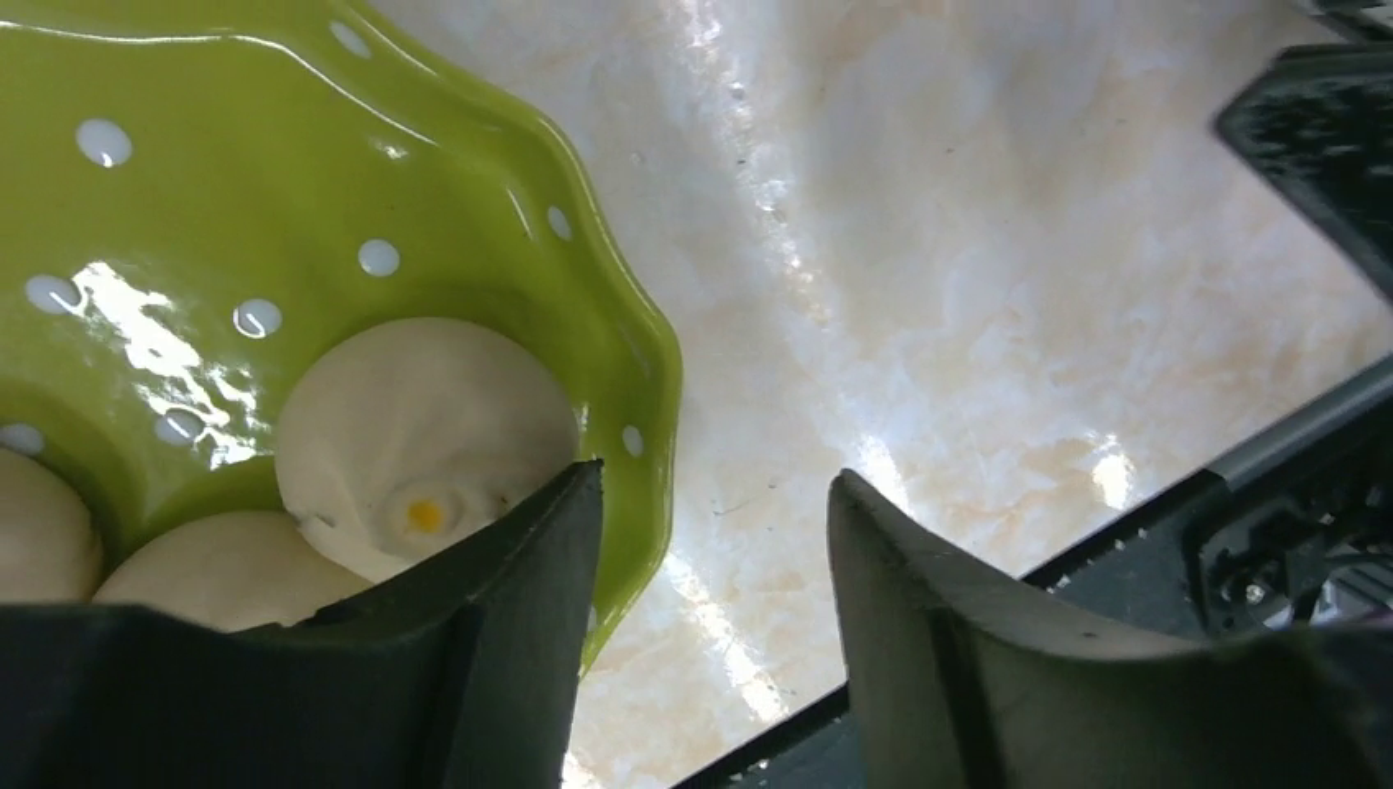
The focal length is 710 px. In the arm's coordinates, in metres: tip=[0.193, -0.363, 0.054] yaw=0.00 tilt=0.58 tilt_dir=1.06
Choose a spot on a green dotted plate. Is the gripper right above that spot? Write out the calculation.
Green dotted plate: at (283, 188)
Spot straight below the gripper: (678, 441)
Gap right in the image ~ -0.075 m
Gap up in the image ~ 0.060 m
Image right, in the arm's axes = (cos(yaw), sin(yaw)) = (cos(0.00), sin(0.00)) = (1.000, 0.000)
Image up, in the arm's axes = (-sin(yaw), cos(yaw)) = (0.000, 1.000)
Move = gap right * image right + gap up * image up = -0.075 * (1.000, 0.000) + 0.060 * (0.000, 1.000) = (-0.075, 0.060) m
Target = tip + move = (0.193, -0.363) + (-0.075, 0.060) = (0.118, -0.303) m
Distance to move = sqrt((-0.075)**2 + 0.060**2) = 0.096 m
Lined up (within 0.02 m)? 0.096 >= 0.02, so no
